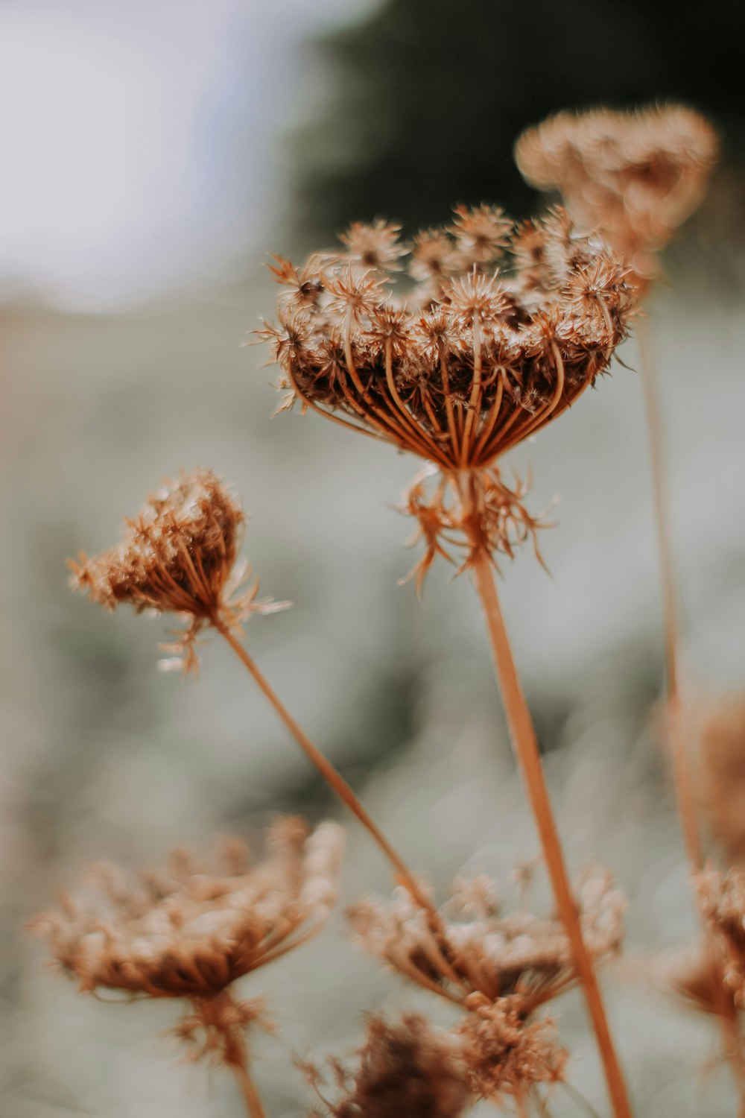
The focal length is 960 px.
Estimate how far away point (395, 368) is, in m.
0.152
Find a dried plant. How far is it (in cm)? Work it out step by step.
Location: (201, 594)
Opposite edges: (144, 510), (425, 902)
Span in the image = √((425 − 144)² + (902 − 510)²) = 482 px
Real span ≈ 8.5 cm
Depth = focal length × real span / span in the image = 960 × 8.5 / 482 = 16.9 cm
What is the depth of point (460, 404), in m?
0.152
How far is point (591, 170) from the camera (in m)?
0.237
